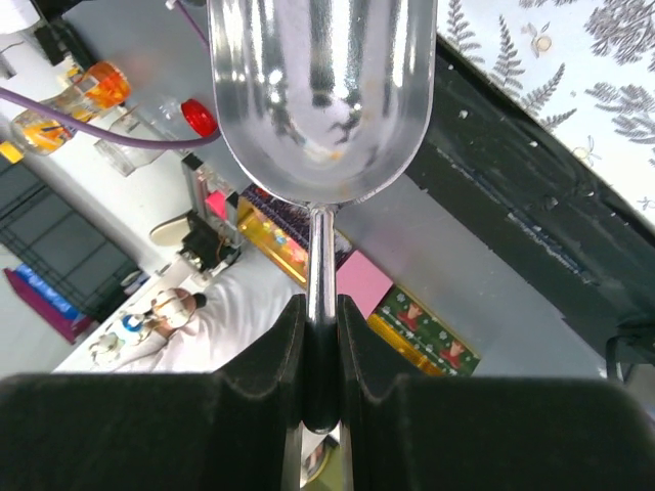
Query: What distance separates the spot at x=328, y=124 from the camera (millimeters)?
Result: The spot at x=328, y=124 has a depth from the camera of 129 millimeters.
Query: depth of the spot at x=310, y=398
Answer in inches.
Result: The camera sees the spot at x=310, y=398 at a depth of 4.2 inches.
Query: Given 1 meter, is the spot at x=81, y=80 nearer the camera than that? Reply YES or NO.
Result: YES.
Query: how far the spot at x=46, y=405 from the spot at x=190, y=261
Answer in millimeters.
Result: From the spot at x=46, y=405 to the spot at x=190, y=261 it is 1016 millimeters.
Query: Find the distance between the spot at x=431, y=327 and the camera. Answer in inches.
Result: Looking through the camera, the spot at x=431, y=327 is about 22.4 inches away.
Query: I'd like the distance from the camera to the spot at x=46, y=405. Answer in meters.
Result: The z-distance from the camera to the spot at x=46, y=405 is 0.032 meters.
